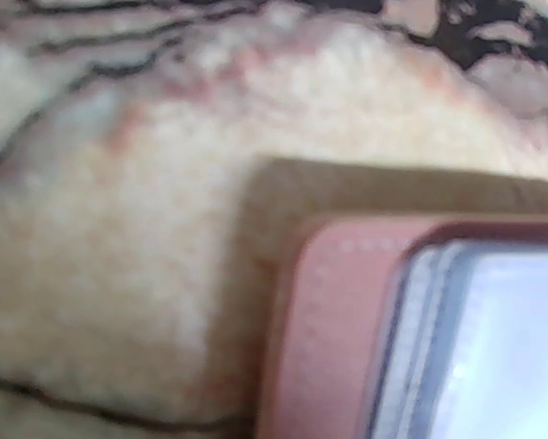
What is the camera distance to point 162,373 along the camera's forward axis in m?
0.07

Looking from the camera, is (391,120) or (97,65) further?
(391,120)

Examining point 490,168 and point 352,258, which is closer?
point 352,258

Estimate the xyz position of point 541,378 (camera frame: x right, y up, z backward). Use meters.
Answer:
(0.039, -0.023, -0.086)

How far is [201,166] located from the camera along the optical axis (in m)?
0.07

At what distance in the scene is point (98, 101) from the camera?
0.06 m

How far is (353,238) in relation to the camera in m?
0.07

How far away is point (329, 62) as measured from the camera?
0.238ft

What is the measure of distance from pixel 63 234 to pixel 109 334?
12mm

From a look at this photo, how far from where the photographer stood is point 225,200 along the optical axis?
6.9 cm

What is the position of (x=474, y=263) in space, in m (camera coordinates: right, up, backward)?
(0.023, -0.005, -0.073)

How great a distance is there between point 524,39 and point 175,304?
65mm

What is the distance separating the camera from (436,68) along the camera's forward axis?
8.2 cm

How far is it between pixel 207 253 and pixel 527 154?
56 mm

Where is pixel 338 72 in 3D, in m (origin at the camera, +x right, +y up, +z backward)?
(0.007, 0.017, -0.074)

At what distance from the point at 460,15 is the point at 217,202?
4.3cm

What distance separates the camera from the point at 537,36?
92 millimetres

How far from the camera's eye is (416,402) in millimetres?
76

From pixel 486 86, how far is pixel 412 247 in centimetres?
3.1

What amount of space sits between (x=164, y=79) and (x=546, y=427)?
76 mm
